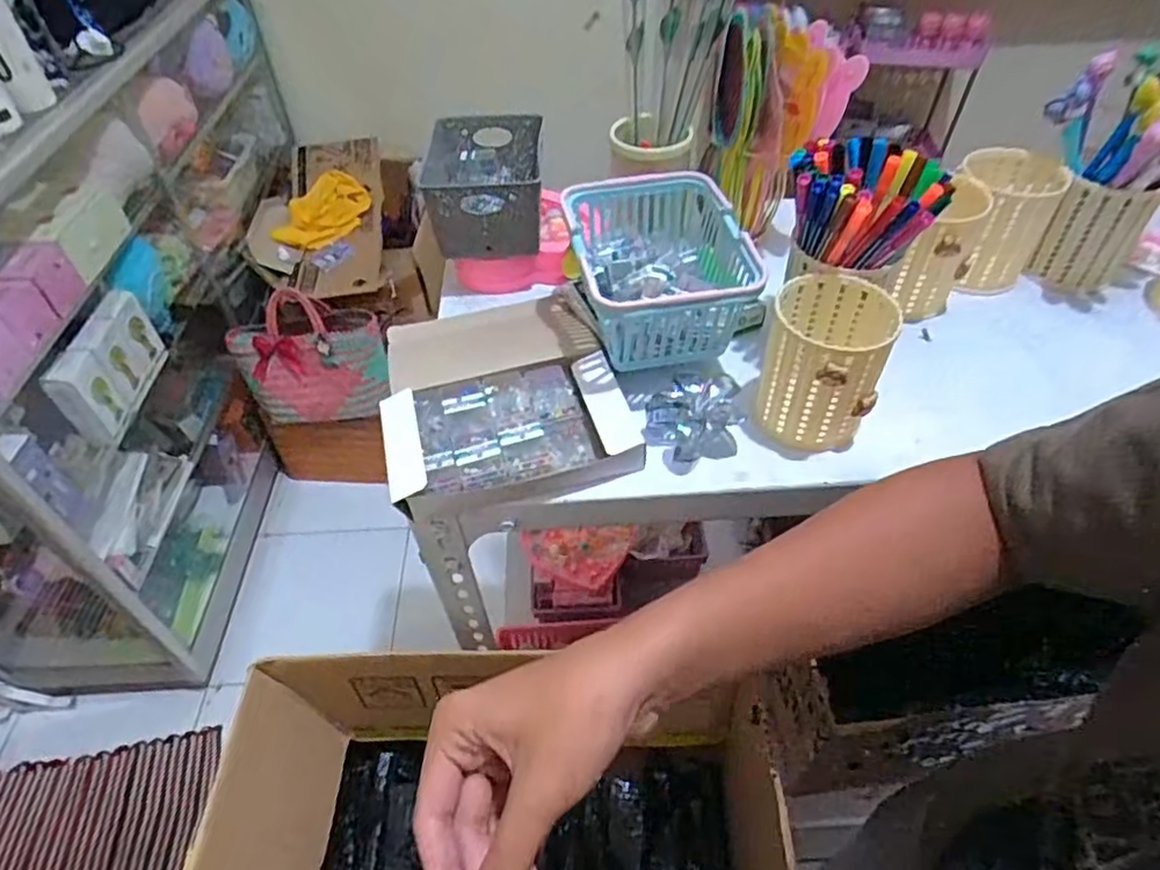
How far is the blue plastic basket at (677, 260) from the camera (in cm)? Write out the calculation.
Edges: (579, 271), (766, 273)
True size ~ 14.9 cm
Apparent size = sqrt((766 - 579)**2 + (273 - 271)**2) = 187 px
Focal length ~ 690 px
Depth = focal length * true size / apparent size = 690 * 14.9 / 187 = 55.0 cm
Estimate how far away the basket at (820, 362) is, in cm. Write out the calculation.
Edges: (848, 275), (803, 451)
True size ~ 13.4 cm
Apparent size = sqrt((848 - 803)**2 + (451 - 275)**2) = 182 px
Depth = focal length * true size / apparent size = 690 * 13.4 / 182 = 50.8 cm
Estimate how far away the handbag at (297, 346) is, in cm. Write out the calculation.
Edges: (228, 352), (387, 353)
True size ~ 36.8 cm
Apparent size = sqrt((387 - 228)**2 + (353 - 352)**2) = 159 px
Depth = focal length * true size / apparent size = 690 * 36.8 / 159 = 159.7 cm
